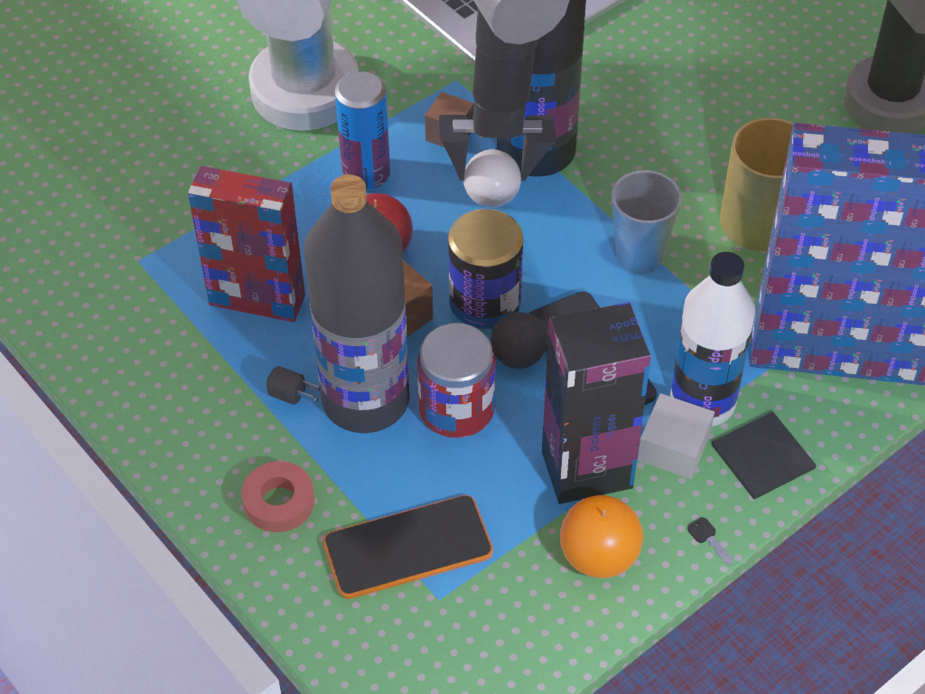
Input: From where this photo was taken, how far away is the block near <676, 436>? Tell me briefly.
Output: About 171cm from the camera.
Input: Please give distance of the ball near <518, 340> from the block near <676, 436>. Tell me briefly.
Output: Just about 18cm.
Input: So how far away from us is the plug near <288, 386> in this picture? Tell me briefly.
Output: Looks like 175cm.
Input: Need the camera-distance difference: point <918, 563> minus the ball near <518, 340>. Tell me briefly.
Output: I'd say 71cm.
